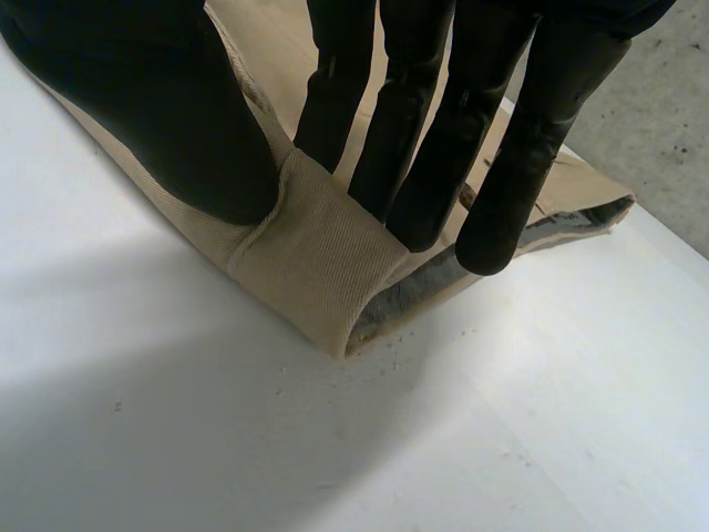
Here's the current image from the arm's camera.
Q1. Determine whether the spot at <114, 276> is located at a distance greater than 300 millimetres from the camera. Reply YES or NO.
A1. NO

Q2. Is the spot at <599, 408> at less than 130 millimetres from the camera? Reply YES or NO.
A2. NO

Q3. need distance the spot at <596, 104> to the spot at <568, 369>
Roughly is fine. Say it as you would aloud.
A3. Four hundred sixty-one millimetres

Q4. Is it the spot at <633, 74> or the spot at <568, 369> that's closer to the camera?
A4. The spot at <568, 369>

